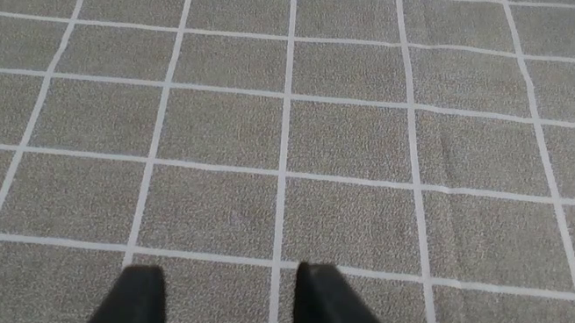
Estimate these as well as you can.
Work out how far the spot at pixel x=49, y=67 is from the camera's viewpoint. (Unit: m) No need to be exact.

about 0.31 metres

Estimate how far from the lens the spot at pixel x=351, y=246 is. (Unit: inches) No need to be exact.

about 10 inches

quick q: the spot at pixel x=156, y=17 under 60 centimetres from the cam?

yes

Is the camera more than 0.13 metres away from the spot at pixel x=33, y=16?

yes

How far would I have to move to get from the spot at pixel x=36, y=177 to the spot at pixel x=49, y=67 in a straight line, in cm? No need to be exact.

about 6 centimetres

